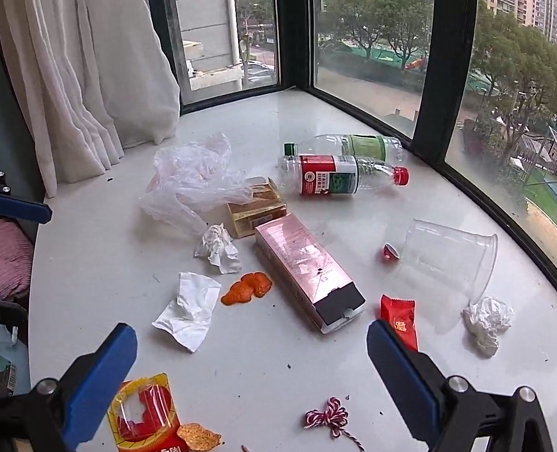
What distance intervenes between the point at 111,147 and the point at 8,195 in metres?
0.449

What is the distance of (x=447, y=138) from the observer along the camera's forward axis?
1.610 ft

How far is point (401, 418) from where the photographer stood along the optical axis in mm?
228

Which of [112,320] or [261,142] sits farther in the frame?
[261,142]

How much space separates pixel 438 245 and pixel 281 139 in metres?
0.404

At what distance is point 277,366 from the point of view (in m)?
0.276

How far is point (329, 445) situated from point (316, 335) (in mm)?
124

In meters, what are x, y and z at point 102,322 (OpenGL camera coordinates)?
(-0.225, -0.122, -0.302)

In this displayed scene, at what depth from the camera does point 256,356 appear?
28.4 cm

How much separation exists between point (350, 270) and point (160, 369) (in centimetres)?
26.3

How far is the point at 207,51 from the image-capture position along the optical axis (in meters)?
0.677

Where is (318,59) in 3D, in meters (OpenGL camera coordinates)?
(0.129, 0.495, -0.741)

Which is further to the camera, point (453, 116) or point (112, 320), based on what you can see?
point (453, 116)

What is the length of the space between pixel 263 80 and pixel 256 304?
0.738 meters

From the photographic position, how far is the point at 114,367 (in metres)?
0.078

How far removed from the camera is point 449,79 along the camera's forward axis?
0.416 metres

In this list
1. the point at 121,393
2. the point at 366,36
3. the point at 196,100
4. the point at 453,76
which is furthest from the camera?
the point at 196,100

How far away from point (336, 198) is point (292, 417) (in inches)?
13.24

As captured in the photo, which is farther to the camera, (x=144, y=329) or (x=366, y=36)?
(x=366, y=36)

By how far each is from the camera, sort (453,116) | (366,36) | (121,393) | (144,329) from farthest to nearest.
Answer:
1. (366,36)
2. (453,116)
3. (144,329)
4. (121,393)

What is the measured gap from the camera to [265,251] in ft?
1.227

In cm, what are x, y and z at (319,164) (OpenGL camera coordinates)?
(6.4, 9.5, -43.1)

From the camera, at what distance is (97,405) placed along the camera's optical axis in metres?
0.063
